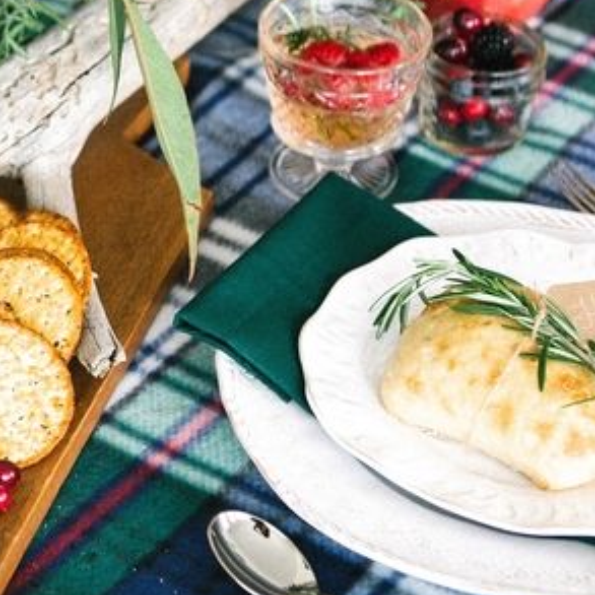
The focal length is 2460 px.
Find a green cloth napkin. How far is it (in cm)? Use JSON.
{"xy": [293, 279], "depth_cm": 110.0}
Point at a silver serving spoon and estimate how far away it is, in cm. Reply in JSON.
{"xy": [301, 589], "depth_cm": 98.2}
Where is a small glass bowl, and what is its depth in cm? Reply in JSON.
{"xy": [340, 82], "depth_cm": 116.0}
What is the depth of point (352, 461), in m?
1.026
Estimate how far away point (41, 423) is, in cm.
102.9
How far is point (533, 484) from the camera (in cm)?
99.9
